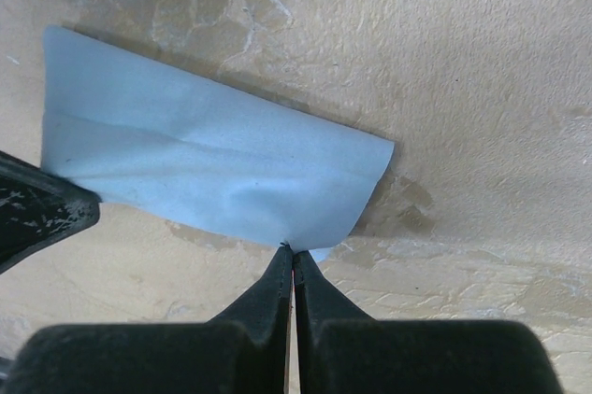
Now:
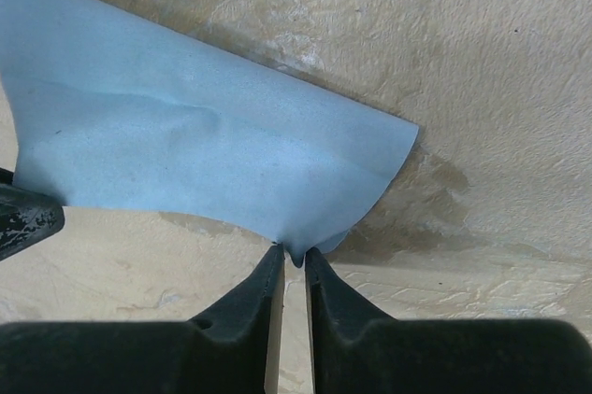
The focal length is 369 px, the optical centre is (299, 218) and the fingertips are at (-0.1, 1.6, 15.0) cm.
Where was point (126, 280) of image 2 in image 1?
[138, 293]
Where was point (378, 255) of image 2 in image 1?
[362, 264]
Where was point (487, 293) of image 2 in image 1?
[457, 296]
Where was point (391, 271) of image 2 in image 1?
[374, 278]
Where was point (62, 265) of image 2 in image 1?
[79, 281]
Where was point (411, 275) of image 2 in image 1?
[392, 282]
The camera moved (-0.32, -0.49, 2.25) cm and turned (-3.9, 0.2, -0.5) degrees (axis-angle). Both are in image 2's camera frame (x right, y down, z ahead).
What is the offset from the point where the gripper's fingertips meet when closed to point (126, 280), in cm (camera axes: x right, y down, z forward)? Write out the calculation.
Match in image 1: (138, 293)
Lens distortion: small
Without the rotation = (138, 293) rotated by (3.9, -0.2, 0.5) degrees = (138, 266)
Disparity in y = 266 - 280 = -14 px
Pixels from centre = 266 - 218 = 48 px
Depth = (focal length × move down - pixels from centre × move ahead) / disparity = (369 × (-0.49) - 48 × 2.25) / (-14) = (-180.81 - 108) / (-14) = -288.81 / (-14) = 20.6 cm
Right of the camera = (x - centre x) × depth / focal length = (126 - 299) × 20.6 / 369 = -9.7 cm
Down from the camera = (y - centre y) × depth / focal length = (280 - 218) × 20.6 / 369 = 3.5 cm
From the fingertips = (right, down, depth) - fingertips = (-9.7, 3.5, 20.6) - (-0.1, 1.6, 15.0) = (-9.6, 1.9, 5.6) cm
Would the fingertips close on that exact spot? no
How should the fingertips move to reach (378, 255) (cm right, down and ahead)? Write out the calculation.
Match in image 1: (362, 264)
Lens distortion: small
Without the rotation = (362, 264) rotated by (3.9, -0.2, 0.5) degrees = (360, 239)
Disparity in x = 360 - 378 = -18 px
Pixels from centre = 360 - 299 = 61 px
Depth = (focal length × move right - pixels from centre × move ahead) / disparity = (369 × (-0.32) - 61 × 2.25) / (-18) = (-118.08 - 137.25) / (-18) = -255.33 / (-18) = 14.2 cm
Right of the camera = (x - centre x) × depth / focal length = (378 - 299) × 14.2 / 369 = 3.0 cm
Down from the camera = (y - centre y) × depth / focal length = (255 - 218) × 14.2 / 369 = 1.4 cm
From the fingertips = (right, down, depth) - fingertips = (3.0, 1.4, 14.2) - (-0.1, 1.6, 15.0) = (3.1, -0.2, -0.8) cm
Would the fingertips close on that exact spot? maybe
